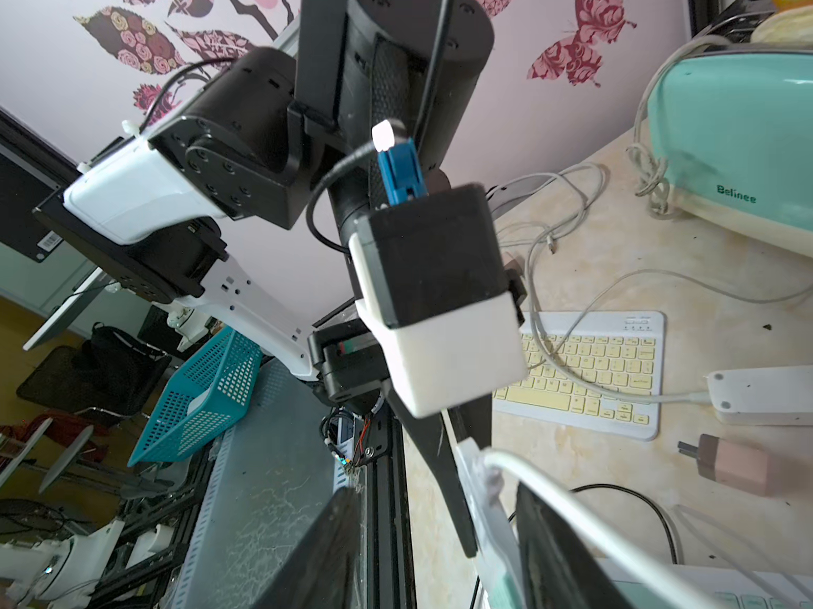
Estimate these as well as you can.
Q: lateral offset of the wireless keyboard located at column 611, row 350 from the end effector's fingertips.
(1) right: 21.9 cm
(2) left: 21.9 cm
Answer:
1
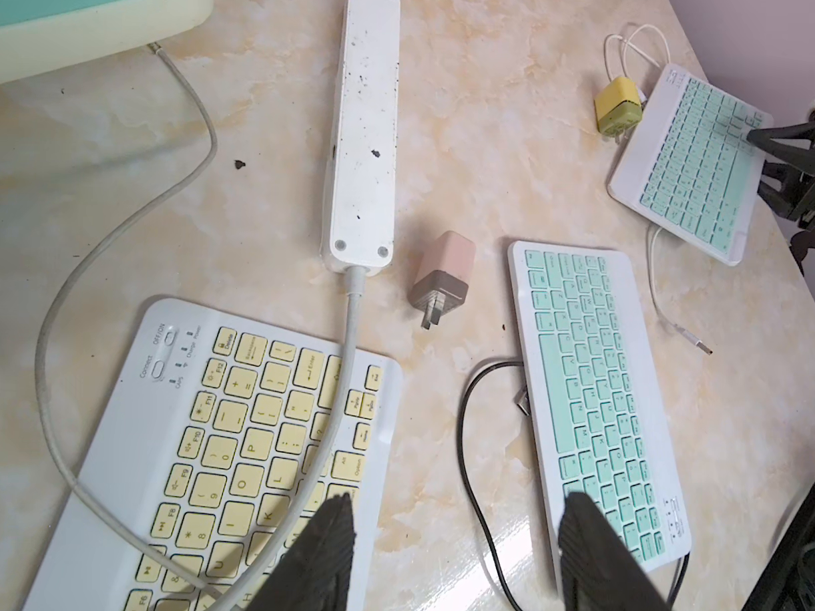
Q: lateral offset of the pink charger from the end effector's fingertips.
Answer:
Left: 0.7 cm.
